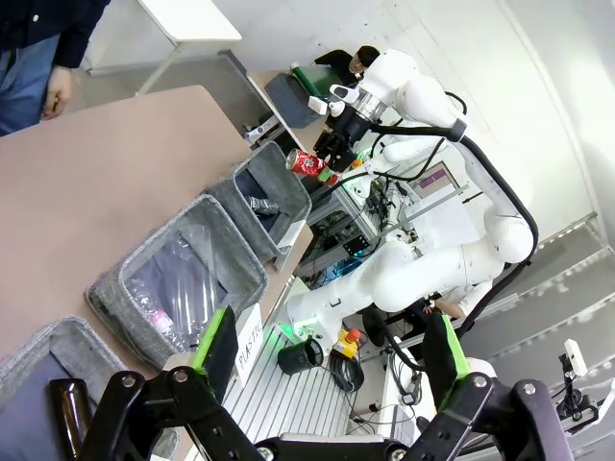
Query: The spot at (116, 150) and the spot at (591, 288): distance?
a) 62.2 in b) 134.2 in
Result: b)
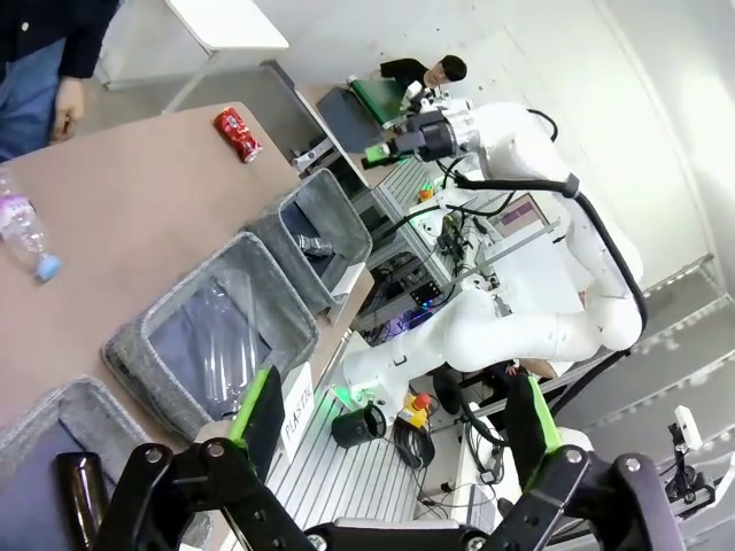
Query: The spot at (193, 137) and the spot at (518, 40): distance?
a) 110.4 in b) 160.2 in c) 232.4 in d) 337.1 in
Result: a)
